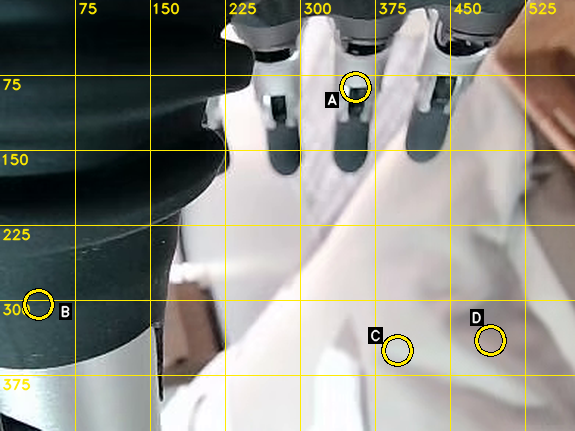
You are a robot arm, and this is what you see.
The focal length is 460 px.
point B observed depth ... 6.5cm
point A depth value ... 16.1cm
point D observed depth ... 43.2cm
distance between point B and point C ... 43.1cm
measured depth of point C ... 45.1cm
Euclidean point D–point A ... 35.9cm
